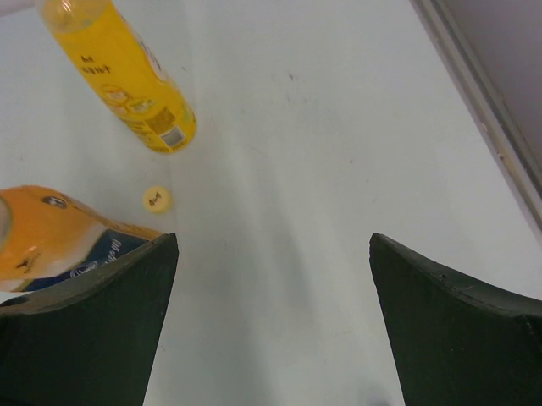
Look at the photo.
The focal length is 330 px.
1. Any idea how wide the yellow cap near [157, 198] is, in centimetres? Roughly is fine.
approximately 3 centimetres
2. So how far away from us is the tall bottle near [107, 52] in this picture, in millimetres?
approximately 237 millimetres
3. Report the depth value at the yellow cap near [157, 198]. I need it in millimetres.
approximately 356 millimetres
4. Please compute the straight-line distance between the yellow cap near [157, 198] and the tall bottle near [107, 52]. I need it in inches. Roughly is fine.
approximately 6 inches
